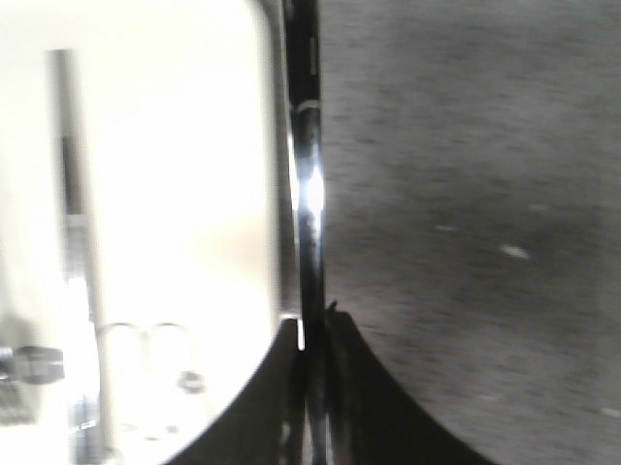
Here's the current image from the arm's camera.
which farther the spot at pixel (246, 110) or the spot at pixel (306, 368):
The spot at pixel (246, 110).
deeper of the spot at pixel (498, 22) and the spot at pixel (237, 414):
The spot at pixel (498, 22).
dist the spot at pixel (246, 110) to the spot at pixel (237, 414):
0.163 metres.
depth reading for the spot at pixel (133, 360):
0.222 metres.
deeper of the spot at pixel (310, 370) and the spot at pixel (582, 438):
The spot at pixel (582, 438).
